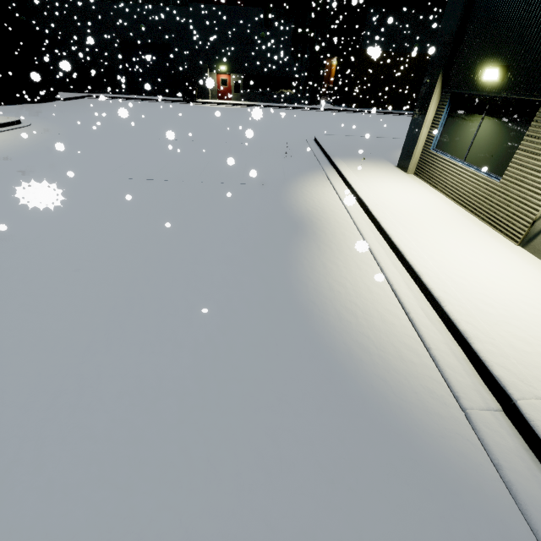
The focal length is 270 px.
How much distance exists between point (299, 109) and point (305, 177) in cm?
2246

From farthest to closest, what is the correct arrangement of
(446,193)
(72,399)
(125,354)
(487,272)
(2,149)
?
(2,149) > (446,193) > (487,272) > (125,354) > (72,399)

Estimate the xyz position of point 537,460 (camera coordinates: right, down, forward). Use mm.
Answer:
(2422, 1724, 2457)

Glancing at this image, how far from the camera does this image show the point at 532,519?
2.12m

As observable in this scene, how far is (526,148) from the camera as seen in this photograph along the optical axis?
5285 mm

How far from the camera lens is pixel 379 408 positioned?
9.30 ft

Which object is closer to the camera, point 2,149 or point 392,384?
point 392,384

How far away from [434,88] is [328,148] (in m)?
4.56

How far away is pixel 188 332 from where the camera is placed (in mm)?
3533

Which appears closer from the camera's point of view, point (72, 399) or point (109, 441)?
point (109, 441)

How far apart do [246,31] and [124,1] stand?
11245 mm

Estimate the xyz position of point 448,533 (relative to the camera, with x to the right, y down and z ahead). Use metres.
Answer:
(1.36, 2.02, 2.07)

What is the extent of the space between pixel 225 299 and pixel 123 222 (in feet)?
11.5

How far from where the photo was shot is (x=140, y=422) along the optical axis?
2.63 metres

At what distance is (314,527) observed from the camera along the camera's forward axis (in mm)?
2068

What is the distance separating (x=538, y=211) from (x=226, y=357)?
614cm

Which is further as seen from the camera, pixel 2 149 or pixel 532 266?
pixel 2 149

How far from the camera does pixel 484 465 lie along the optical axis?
97.1 inches

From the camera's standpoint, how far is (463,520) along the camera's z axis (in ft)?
7.04

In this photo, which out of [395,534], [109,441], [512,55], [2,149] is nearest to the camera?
[395,534]

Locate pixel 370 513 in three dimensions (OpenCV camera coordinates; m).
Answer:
(0.79, 1.93, 2.15)

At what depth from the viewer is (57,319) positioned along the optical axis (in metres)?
3.61

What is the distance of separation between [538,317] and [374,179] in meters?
5.98
